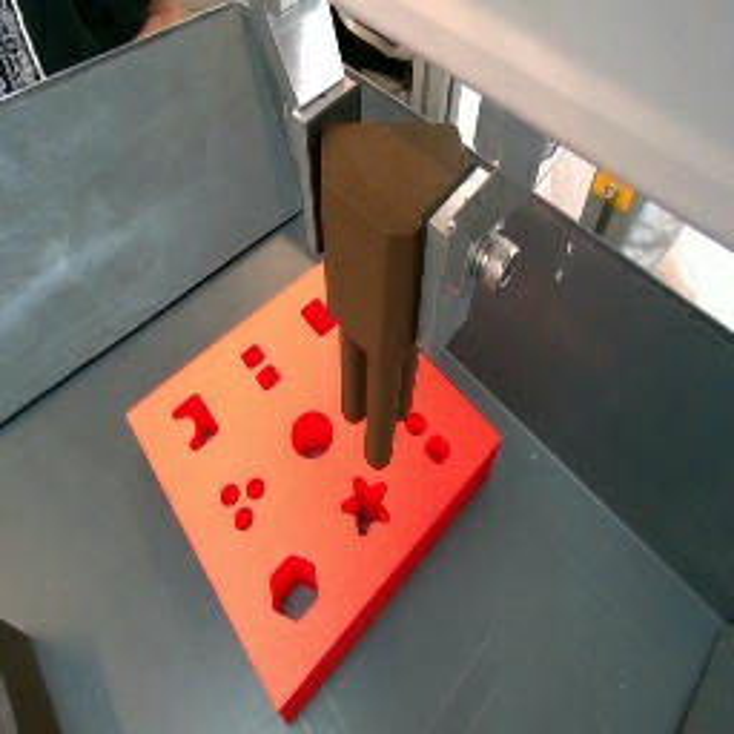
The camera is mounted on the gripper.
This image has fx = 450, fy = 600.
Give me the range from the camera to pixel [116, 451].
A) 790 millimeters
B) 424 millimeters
B

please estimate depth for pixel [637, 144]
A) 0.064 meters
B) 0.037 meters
A

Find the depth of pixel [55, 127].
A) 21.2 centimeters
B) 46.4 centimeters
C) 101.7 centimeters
B

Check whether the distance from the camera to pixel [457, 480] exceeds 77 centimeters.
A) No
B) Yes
A

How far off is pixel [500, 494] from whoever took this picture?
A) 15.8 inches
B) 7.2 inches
A

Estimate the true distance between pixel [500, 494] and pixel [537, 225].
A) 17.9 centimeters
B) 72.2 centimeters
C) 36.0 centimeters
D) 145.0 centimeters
A

